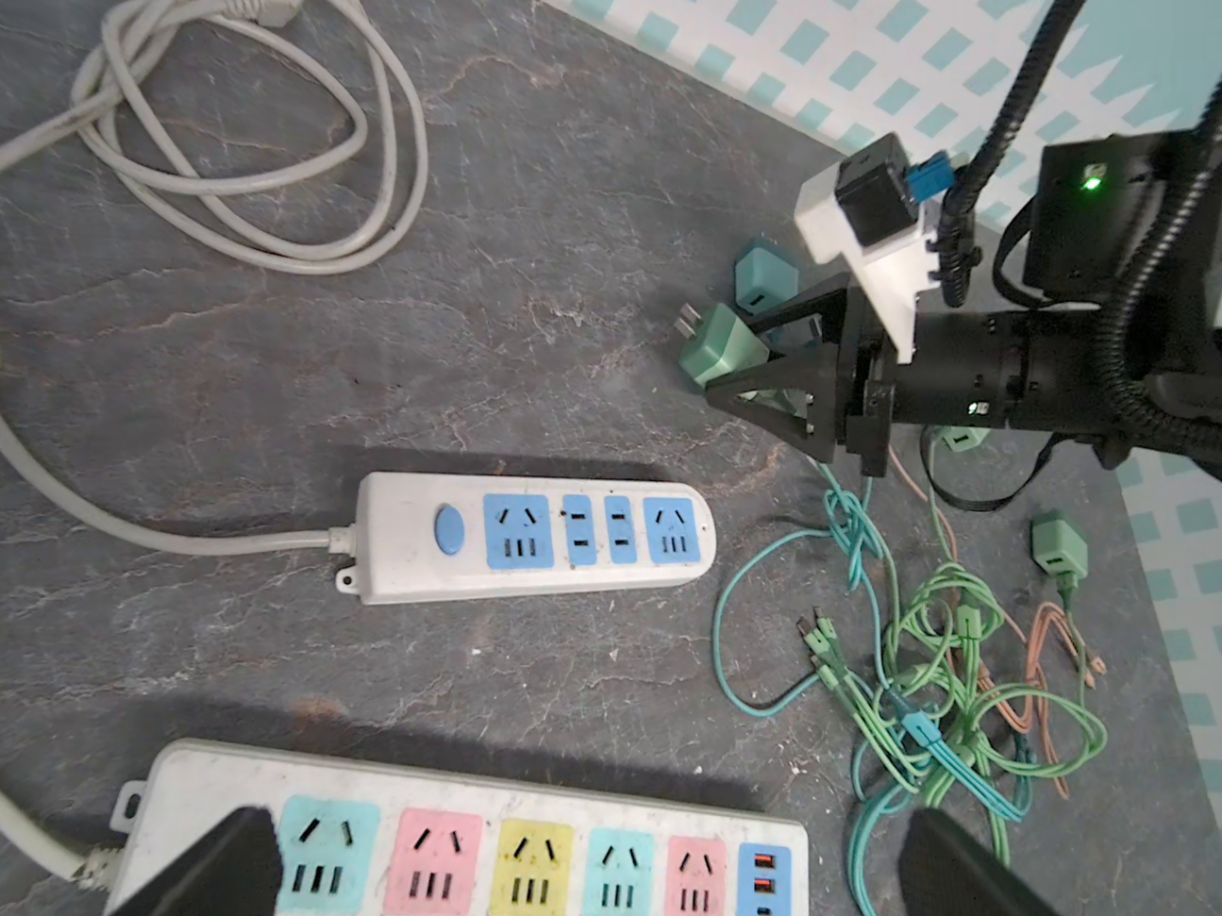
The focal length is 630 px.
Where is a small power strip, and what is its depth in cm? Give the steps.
Pixel: (450, 536)
Opposite edges: (526, 478), (526, 594)
Span in the image = 594 − 478 = 116 px
True span ≈ 5.2 cm
Distance from the camera = focal length × true span ÷ span in the image = 630 × 5.2 ÷ 116 = 28.2 cm
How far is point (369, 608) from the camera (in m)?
0.288
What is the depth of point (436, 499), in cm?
28.6
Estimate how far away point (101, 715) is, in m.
0.234
